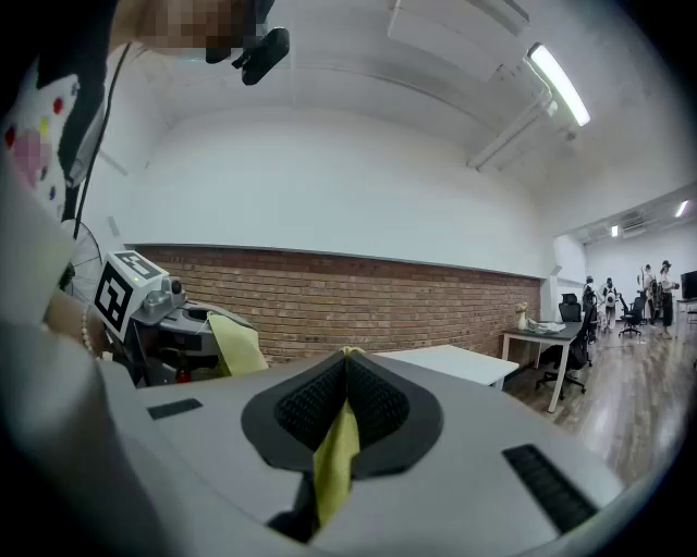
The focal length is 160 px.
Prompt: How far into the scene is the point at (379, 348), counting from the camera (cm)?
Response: Estimated at 124.1 centimetres.

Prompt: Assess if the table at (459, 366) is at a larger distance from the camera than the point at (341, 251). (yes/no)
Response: No.

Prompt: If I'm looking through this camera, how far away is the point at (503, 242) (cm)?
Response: It's 154.8 centimetres away.

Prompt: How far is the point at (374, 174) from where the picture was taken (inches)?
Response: Close to 50.7 inches.

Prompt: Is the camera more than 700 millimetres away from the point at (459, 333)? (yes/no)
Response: Yes.

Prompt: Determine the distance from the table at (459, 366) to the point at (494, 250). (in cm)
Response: Roughly 145.0 centimetres in a straight line.

